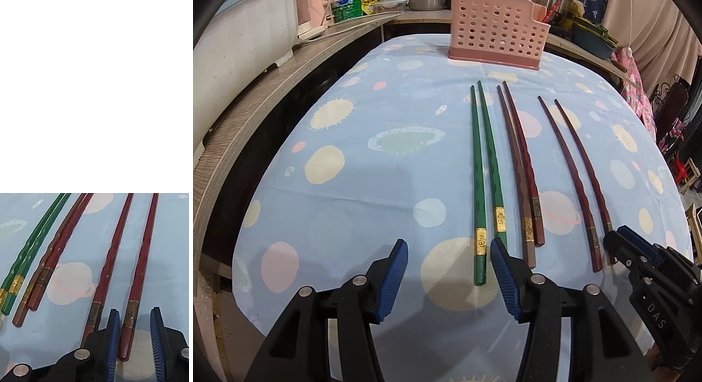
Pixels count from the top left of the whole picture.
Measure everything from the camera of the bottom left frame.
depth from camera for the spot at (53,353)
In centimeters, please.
13.7 cm
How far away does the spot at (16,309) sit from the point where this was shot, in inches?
6.7 in
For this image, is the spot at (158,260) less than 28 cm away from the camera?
Yes
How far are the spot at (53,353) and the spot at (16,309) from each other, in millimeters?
59 mm
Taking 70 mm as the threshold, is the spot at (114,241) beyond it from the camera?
Yes
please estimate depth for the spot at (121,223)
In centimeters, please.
18.1 cm
